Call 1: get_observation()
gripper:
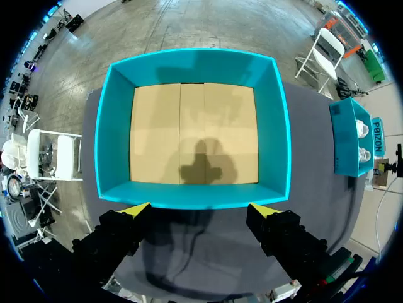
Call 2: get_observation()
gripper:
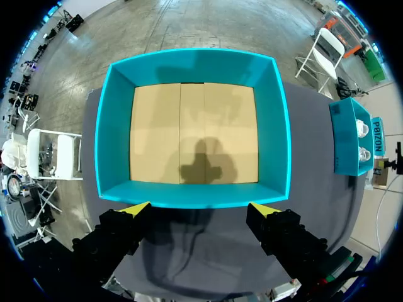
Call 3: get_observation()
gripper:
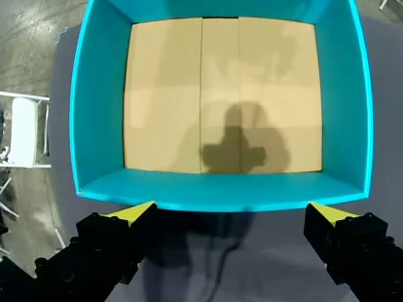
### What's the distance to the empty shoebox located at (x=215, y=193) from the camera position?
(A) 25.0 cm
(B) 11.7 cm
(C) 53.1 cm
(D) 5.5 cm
A

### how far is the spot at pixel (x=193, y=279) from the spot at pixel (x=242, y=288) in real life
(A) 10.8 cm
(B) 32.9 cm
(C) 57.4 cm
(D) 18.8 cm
A

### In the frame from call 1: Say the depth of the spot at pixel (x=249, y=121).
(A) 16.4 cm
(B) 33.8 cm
B

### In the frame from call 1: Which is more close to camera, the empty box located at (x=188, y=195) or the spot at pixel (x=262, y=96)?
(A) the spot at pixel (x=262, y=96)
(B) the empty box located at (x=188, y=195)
B

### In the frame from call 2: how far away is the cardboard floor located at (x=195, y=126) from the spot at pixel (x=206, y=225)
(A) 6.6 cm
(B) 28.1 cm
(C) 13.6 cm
B

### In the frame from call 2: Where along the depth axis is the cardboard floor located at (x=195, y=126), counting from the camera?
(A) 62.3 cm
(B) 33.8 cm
B

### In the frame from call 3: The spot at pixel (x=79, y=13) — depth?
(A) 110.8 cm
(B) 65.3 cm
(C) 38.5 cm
A

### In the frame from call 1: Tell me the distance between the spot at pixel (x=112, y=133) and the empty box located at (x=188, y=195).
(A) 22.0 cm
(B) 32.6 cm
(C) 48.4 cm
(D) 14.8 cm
A

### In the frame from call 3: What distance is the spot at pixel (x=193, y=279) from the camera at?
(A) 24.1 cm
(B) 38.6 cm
B

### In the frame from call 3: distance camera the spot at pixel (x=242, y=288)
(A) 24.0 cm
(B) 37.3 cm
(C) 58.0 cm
B

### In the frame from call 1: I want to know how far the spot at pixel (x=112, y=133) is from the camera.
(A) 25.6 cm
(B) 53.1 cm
A

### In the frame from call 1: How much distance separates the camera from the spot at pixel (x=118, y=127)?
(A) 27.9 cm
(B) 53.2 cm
A

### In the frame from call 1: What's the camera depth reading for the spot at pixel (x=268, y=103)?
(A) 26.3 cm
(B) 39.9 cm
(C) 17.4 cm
A

